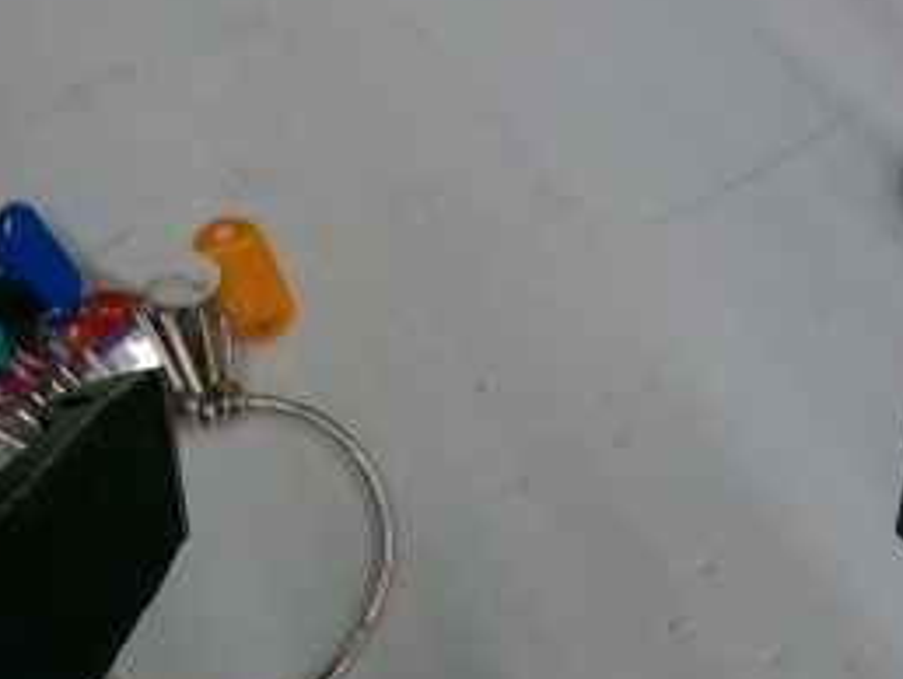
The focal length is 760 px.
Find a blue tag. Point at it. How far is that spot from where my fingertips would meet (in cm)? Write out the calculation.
Where the fingertips would meet: pixel (517, 407), depth ≈ 11.2 cm
Blue tag: pixel (33, 260), depth ≈ 22.1 cm
Forward = object depth - fingertip depth = 22.1 - 11.2 = 10.9 cm
Right of the fingertips ≈ -13.3 cm
Down from the fingertips ≈ -3.6 cm
Distance = √(forward² + right² + down²) = √(10.9² + (-13.3)² + (-3.6)²) = 17.6 cm
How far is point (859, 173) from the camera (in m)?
0.278
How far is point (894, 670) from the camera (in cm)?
20.2
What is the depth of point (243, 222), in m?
0.243
